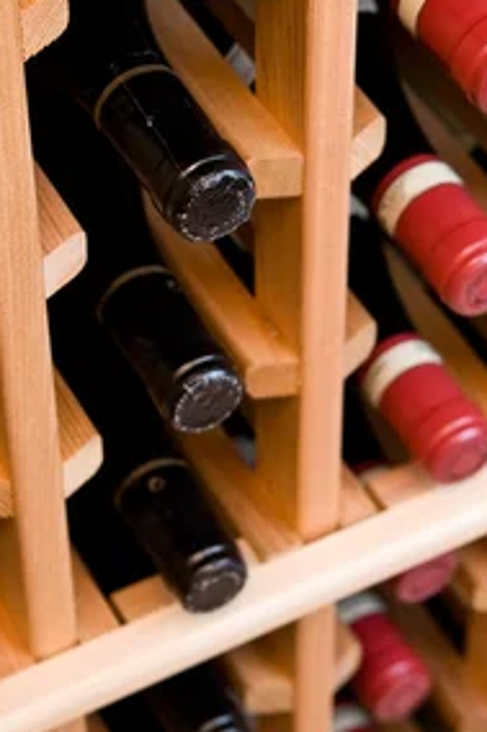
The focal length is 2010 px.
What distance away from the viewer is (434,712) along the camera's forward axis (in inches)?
46.5

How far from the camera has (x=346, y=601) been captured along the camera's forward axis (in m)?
1.03

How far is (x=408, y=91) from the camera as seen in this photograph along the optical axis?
37.9 inches

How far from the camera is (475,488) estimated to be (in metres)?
0.92

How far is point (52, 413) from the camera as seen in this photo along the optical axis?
76 centimetres

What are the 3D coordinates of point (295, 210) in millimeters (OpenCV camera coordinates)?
(20, -61, 780)

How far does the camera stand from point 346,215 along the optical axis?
782 millimetres

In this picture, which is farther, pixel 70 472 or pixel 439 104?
pixel 439 104

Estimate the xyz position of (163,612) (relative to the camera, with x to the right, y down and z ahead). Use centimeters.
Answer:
(-3, 10, 87)

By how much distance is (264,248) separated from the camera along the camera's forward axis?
0.81 metres

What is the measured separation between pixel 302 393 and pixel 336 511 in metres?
0.09

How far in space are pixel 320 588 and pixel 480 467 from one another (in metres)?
0.09

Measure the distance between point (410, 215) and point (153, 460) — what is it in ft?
0.50

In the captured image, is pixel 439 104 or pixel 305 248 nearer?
pixel 305 248

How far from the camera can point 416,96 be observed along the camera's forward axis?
0.99m

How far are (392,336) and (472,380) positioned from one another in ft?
0.17

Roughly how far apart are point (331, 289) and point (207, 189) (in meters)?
0.13

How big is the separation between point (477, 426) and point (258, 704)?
187 millimetres

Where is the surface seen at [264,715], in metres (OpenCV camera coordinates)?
(0.01, 0.17, 1.01)

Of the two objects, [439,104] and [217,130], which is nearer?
[217,130]

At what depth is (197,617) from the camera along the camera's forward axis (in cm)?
87
